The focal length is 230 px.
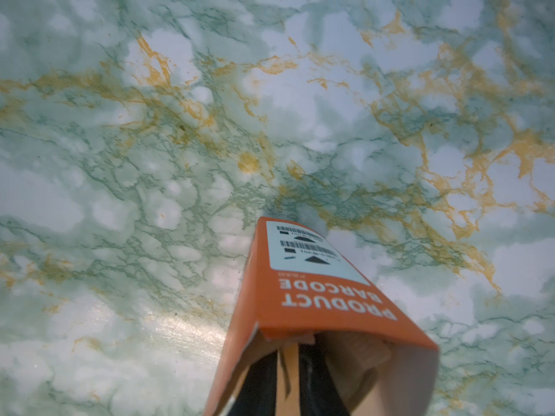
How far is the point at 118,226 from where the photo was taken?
17.6cm

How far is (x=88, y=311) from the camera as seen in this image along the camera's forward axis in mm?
184

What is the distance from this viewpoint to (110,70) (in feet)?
0.537

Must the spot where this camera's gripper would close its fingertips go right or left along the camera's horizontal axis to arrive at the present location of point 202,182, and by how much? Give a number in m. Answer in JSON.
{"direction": "left", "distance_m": 0.057}

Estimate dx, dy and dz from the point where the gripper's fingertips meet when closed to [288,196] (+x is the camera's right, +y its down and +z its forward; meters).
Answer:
(0.006, -0.057, 0.076)

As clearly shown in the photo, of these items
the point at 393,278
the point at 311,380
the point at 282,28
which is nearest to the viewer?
the point at 311,380

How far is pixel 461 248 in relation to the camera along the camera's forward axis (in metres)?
0.175

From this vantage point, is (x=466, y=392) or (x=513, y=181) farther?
(x=466, y=392)

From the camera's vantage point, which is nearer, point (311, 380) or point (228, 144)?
point (311, 380)

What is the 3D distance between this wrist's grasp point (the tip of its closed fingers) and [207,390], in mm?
142

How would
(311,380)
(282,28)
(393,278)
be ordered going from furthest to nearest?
(393,278), (282,28), (311,380)

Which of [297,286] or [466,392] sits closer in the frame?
[297,286]

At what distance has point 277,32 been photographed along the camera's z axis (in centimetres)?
15.9

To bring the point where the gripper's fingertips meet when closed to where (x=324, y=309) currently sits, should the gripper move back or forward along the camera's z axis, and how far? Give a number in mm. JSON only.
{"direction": "back", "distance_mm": 26}

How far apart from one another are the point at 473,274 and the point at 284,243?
16.4 centimetres

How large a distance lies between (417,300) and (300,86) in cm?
17.8

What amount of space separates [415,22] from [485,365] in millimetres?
258

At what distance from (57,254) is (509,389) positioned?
1.225 feet

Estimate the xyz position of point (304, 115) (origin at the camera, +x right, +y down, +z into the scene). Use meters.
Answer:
(0.021, -0.063, 0.165)

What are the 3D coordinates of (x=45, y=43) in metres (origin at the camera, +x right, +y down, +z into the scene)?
(-0.156, -0.104, 0.162)

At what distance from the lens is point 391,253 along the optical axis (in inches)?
6.93

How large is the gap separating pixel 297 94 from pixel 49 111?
0.570 ft

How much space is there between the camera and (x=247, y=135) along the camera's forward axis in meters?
0.167

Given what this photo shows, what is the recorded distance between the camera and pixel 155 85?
0.164 meters

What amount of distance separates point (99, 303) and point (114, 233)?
5.2 centimetres

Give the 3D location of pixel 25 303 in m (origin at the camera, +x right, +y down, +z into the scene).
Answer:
(-0.187, 0.067, 0.184)

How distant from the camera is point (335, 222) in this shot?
0.571ft
